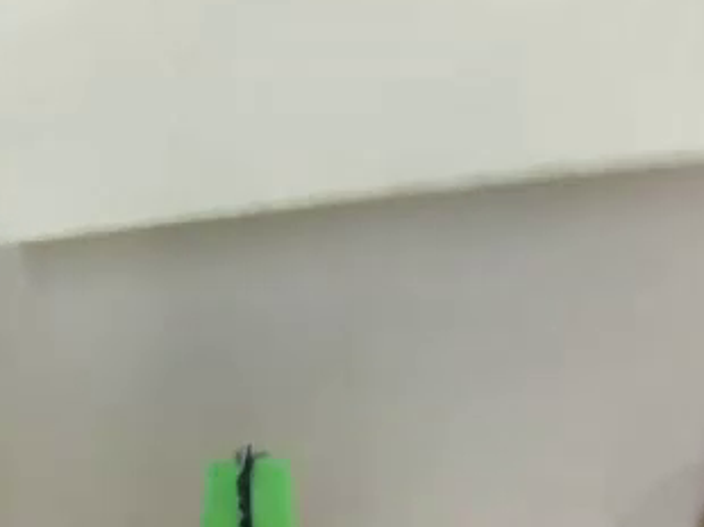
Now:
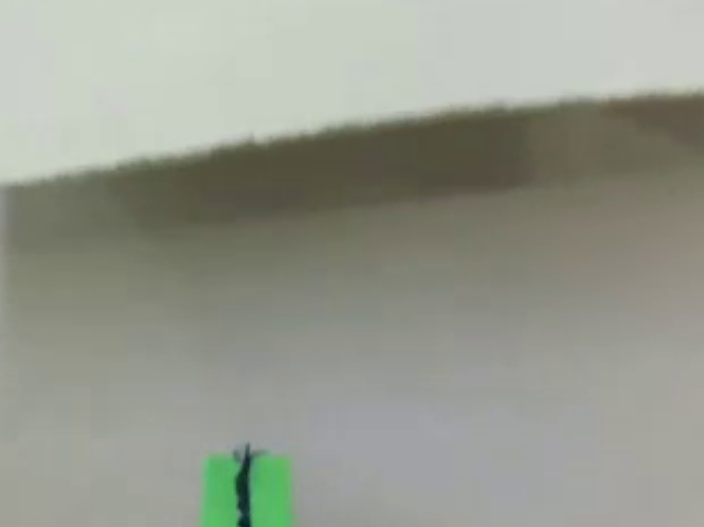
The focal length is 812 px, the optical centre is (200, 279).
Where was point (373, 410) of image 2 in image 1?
[340, 327]
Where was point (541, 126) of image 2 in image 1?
hidden
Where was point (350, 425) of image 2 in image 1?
[321, 340]
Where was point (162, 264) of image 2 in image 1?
hidden
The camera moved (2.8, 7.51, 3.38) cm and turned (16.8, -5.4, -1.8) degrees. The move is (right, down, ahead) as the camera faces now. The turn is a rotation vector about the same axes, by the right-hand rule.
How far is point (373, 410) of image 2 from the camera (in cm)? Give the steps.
Match in image 1: (340, 327)
Lens distortion: small
With the camera's turn undone = (340, 327) rotated by (-16.8, 5.4, 1.8) degrees = (427, 588)
Parallax in y = 588 − 410 = 178 px
Pixels from centre = 588 − 279 = 309 px
Depth = (focal length × move down − pixels from centre × move ahead) ÷ parallax = (812 × 7.51 − 309 × 3.38) ÷ 178 = (6098.12 − 1044.42) ÷ 178 = 5053.7 ÷ 178 = 28.4 cm
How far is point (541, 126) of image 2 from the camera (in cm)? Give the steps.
Match in image 1: hidden, so can't triangulate
Estimated depth ≈ 31.2 cm
